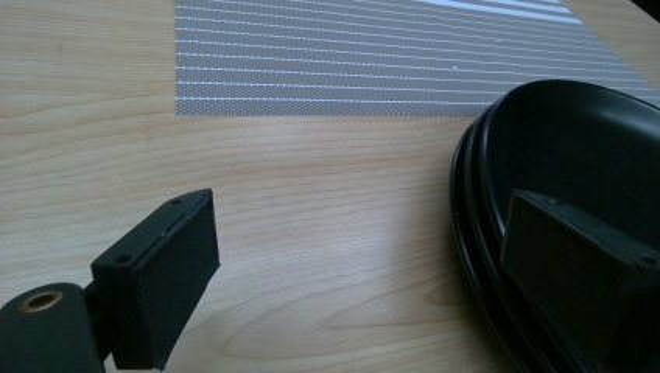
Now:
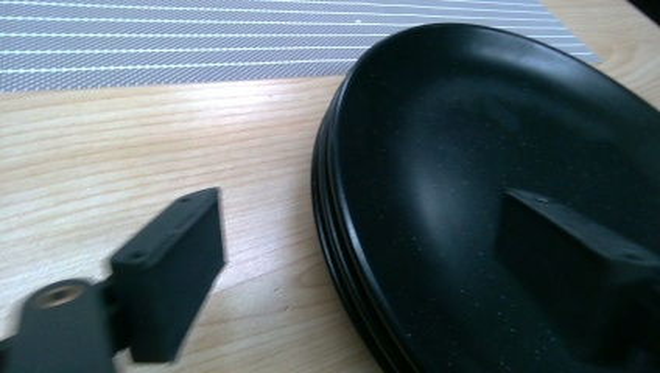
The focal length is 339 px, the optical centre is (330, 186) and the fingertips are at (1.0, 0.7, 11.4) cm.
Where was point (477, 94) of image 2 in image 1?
[582, 145]
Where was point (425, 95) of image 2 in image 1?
[539, 143]
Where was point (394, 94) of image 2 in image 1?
[516, 140]
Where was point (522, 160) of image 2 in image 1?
[628, 208]
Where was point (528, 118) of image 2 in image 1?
[630, 170]
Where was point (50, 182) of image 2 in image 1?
[230, 193]
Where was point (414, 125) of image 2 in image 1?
[532, 169]
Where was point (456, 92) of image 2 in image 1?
[564, 142]
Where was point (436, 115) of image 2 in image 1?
[548, 162]
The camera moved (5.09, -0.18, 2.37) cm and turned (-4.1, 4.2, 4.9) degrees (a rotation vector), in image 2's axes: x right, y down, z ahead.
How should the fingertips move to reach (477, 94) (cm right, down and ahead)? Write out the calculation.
Same point in image 1: (582, 145)
Lens distortion: small
Without the rotation = (582, 145) rotated by (4.1, -4.2, -4.9) degrees = (543, 103)
Shift in x = 543 - 477 = 66 px
Pixels from centre = 543 - 330 = 213 px
Depth = (focal length * move right - pixels from centre * move ahead) / shift = (339 * 5.09 - 213 * 2.37) / 66 = (1725.51 - 504.81) / 66 = 1220.7 / 66 = 18.5 cm
Right of the camera = (x - centre x) * depth / focal length = (477 - 330) * 18.5 / 339 = 8.0 cm
Down from the camera = (y - centre y) * depth / focal length = (94 - 186) * 18.5 / 339 = -5.0 cm
Offset = (right, down, depth) - fingertips = (8.0, -5.0, 18.5) - (1.0, 0.7, 11.4) = (7.0, -5.7, 7.1) cm
Is that point where the fingertips would close? no
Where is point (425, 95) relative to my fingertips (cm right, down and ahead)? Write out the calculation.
Same point in image 1: (539, 143)
Lens distortion: small
Without the rotation = (539, 143) rotated by (4.1, -4.2, -4.9) degrees = (503, 104)
Shift in x = 503 - 425 = 78 px
Pixels from centre = 503 - 330 = 173 px
Depth = (focal length * move right - pixels from centre * move ahead) / shift = (339 * 5.09 - 173 * 2.37) / 78 = (1725.51 - 410.01) / 78 = 1315.5 / 78 = 16.9 cm
Right of the camera = (x - centre x) * depth / focal length = (425 - 330) * 16.9 / 339 = 4.7 cm
Down from the camera = (y - centre y) * depth / focal length = (95 - 186) * 16.9 / 339 = -4.5 cm
Offset = (right, down, depth) - fingertips = (4.7, -4.5, 16.9) - (1.0, 0.7, 11.4) = (3.7, -5.2, 5.5) cm
Is that point where the fingertips would close? no
